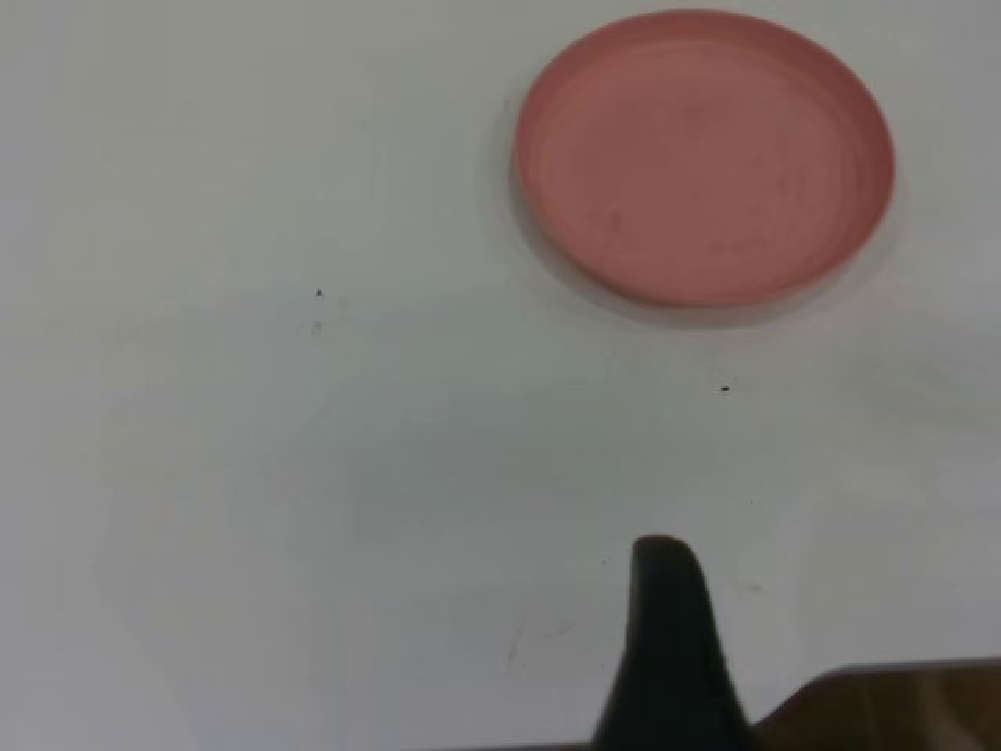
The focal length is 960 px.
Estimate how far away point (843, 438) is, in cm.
46.5
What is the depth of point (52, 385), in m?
0.46
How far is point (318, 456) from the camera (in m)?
0.45
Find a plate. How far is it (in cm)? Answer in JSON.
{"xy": [704, 154], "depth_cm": 50.1}
